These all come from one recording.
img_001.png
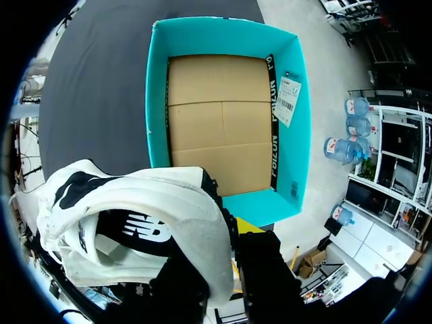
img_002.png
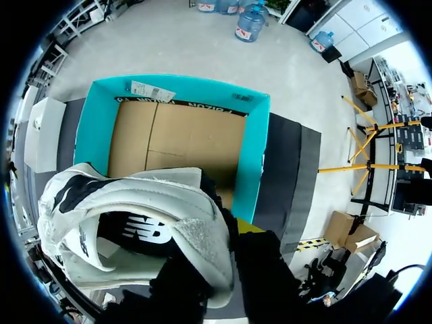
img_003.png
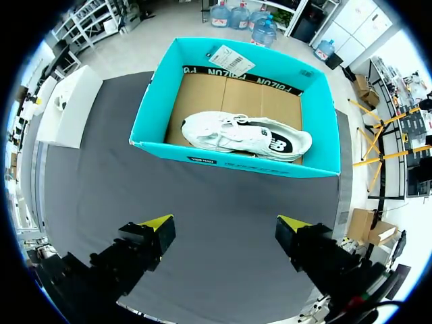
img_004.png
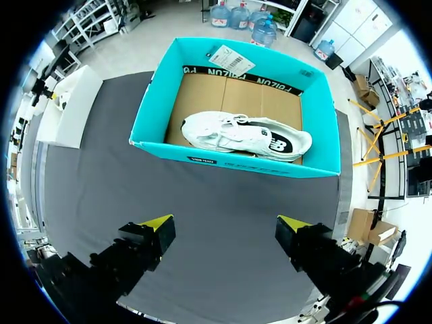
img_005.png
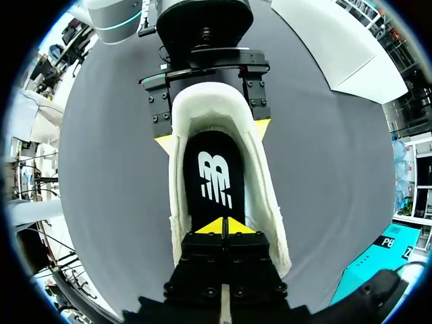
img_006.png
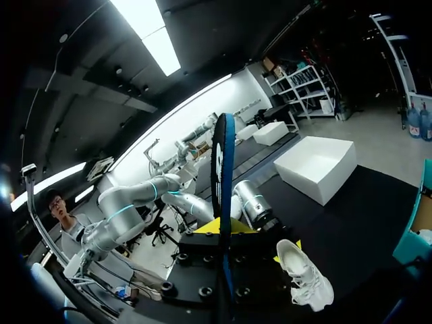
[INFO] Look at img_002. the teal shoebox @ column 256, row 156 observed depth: 25.7 centimeters
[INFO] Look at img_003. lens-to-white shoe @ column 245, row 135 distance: 27.4 centimeters
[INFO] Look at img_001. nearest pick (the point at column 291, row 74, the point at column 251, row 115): The point at column 291, row 74
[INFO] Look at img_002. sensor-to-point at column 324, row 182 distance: 131.4 centimeters
